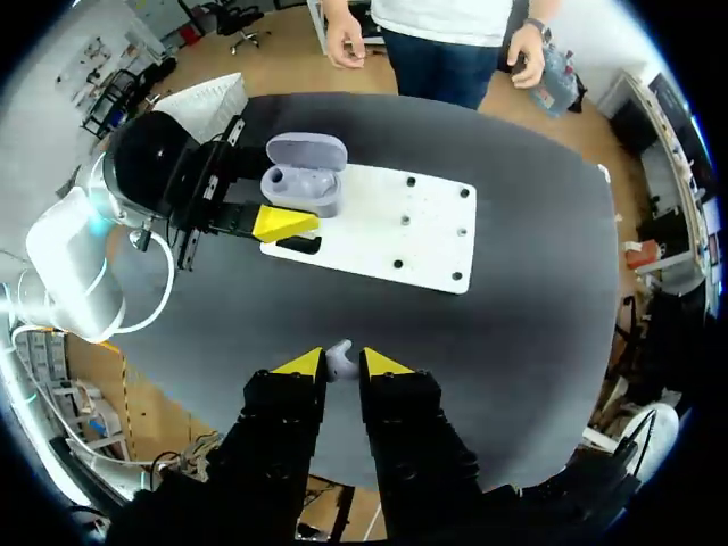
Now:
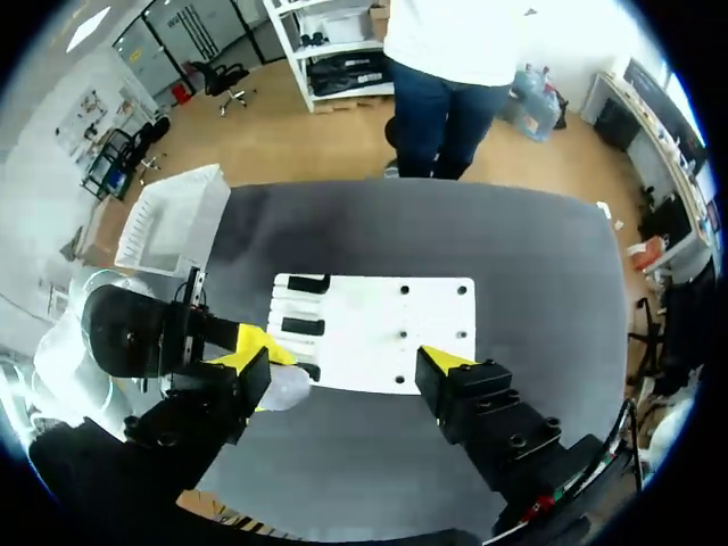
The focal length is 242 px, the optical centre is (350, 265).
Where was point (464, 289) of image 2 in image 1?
[467, 192]
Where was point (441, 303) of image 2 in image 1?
[445, 200]
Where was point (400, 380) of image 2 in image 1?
[398, 265]
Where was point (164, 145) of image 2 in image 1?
[169, 82]
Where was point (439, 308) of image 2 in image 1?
[442, 204]
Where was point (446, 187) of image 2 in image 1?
[456, 110]
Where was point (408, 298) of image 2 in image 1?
[414, 190]
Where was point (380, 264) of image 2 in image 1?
[389, 161]
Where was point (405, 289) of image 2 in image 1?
[411, 181]
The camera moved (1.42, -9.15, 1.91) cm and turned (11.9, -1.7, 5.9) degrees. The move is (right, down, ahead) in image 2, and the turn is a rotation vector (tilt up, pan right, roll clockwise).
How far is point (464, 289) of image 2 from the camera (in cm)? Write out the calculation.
Match in image 1: (467, 192)
Lens distortion: too large to triangulate
Depth by eye ~ 30.1 cm
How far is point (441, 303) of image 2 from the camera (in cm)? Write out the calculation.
Match in image 1: (445, 200)
Lens distortion: too large to triangulate
Depth by eye ~ 30.6 cm
